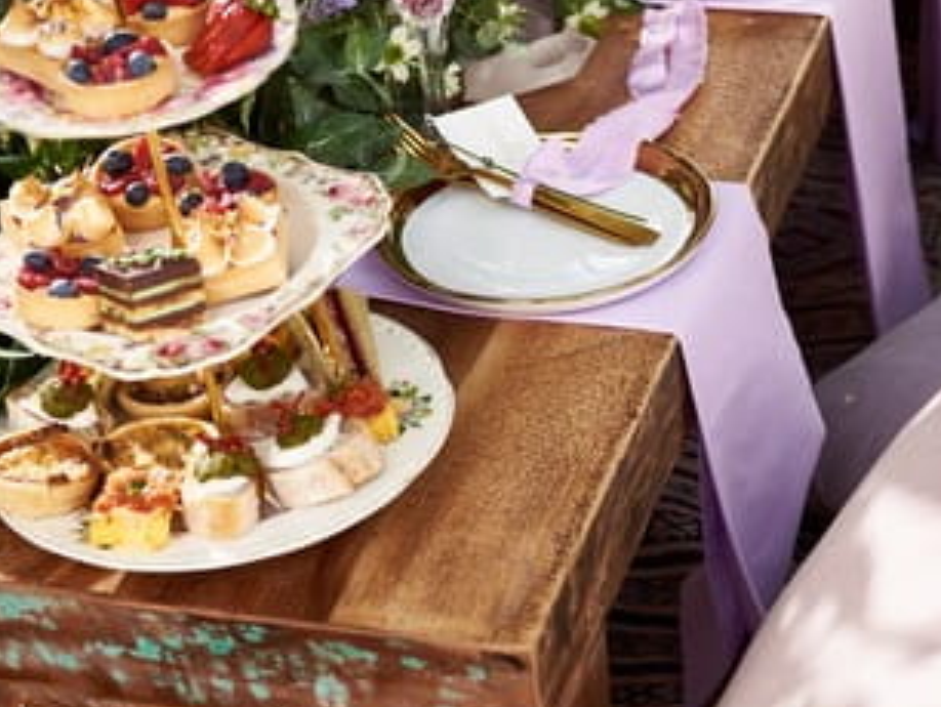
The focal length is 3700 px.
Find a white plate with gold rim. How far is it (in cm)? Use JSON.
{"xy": [542, 244], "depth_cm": 237.4}
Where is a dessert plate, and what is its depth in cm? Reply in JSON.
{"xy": [290, 524], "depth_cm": 210.8}
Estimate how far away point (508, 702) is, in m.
2.067
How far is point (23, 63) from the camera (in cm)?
202.2
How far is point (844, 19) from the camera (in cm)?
268.9
